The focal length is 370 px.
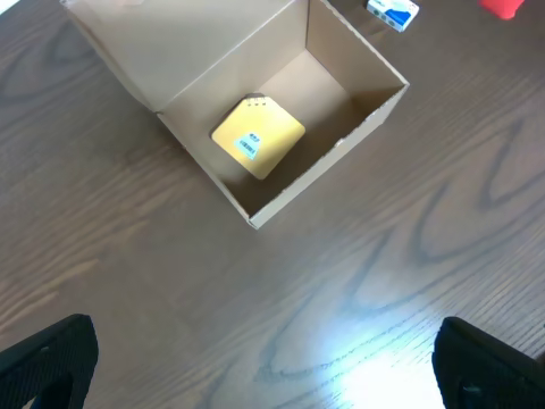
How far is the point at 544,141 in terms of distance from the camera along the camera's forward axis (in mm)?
421

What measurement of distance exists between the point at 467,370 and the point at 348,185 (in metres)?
0.349

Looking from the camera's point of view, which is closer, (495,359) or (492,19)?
(495,359)

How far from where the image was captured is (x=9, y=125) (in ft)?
1.482

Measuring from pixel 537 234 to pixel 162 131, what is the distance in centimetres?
44.0

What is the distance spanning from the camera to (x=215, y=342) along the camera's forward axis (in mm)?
404

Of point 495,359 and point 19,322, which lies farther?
point 19,322

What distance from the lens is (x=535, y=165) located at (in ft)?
1.371

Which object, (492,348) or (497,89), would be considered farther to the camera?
(497,89)

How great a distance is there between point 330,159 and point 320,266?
11.9cm

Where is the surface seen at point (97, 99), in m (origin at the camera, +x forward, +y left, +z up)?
(0.452, 0.220, 0.131)

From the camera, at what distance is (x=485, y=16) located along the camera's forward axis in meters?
0.446

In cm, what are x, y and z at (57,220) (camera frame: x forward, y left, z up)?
(43.1, 25.8, -2.0)

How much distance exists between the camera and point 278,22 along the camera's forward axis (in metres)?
0.360

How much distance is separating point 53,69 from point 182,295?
1.089ft

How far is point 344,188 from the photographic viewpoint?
42.3 centimetres

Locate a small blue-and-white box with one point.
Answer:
(393, 9)

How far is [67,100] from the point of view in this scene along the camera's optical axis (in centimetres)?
45.4
